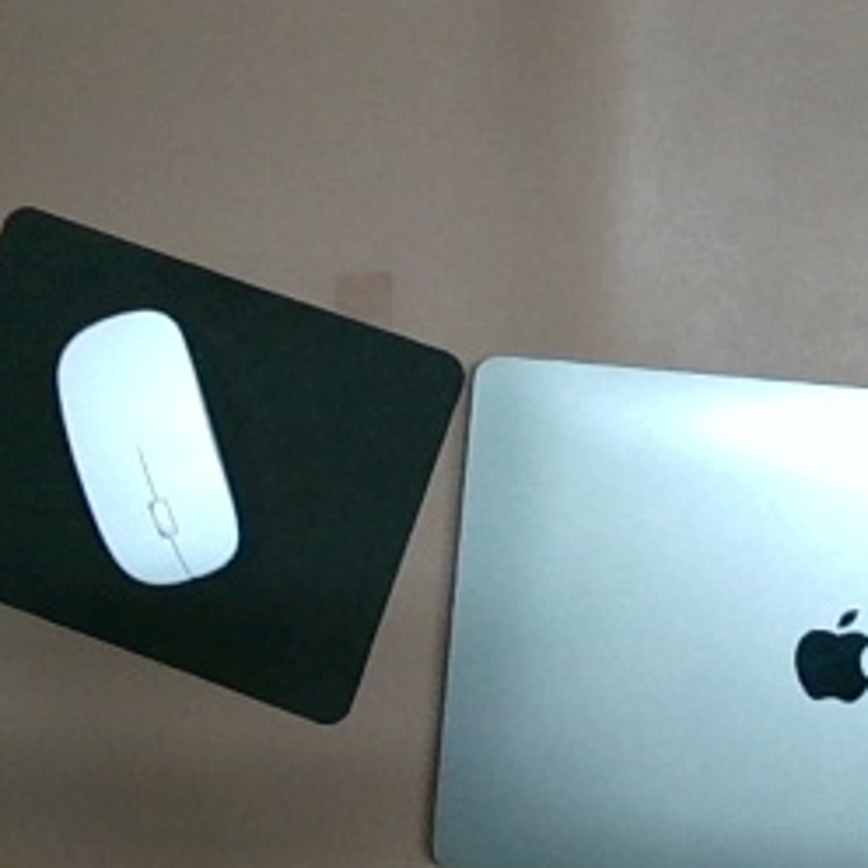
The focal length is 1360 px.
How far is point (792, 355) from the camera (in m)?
0.541
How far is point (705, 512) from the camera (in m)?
0.541
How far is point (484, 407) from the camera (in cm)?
54.8
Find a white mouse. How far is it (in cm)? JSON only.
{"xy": [145, 449], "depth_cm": 54.5}
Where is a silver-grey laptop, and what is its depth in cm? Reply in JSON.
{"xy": [845, 652], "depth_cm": 53.7}
